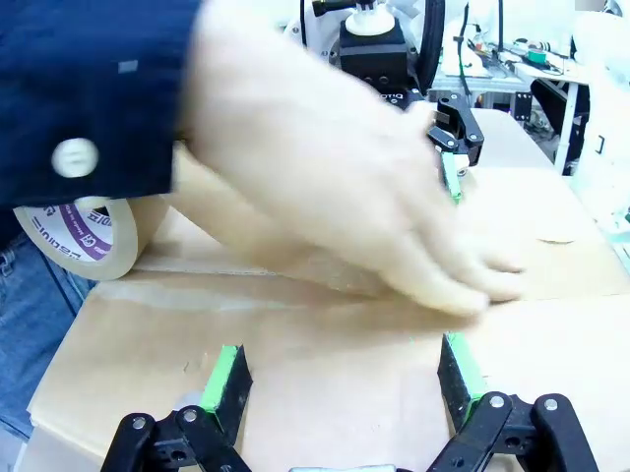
<question>which of pixel x=454, y=447 and pixel x=477, y=141 does the camera see from farther away
Options: pixel x=454, y=447 | pixel x=477, y=141</question>
<answer>pixel x=477, y=141</answer>
<question>Compute the depth of pixel x=605, y=222 in camera coordinates.
Options: 50 cm | 106 cm | 24 cm</question>
<answer>50 cm</answer>
<question>how far pixel x=520, y=162 from pixel x=454, y=447
Options: 110 cm | 238 cm | 51 cm</question>
<answer>51 cm</answer>
<question>What's the camera depth reading for pixel x=457, y=442?
Options: 12 cm | 8 cm</question>
<answer>8 cm</answer>
<question>Does the camera see pixel x=478, y=86 from a shorter distance than pixel x=520, y=162?
Options: No | Yes</question>
<answer>No</answer>
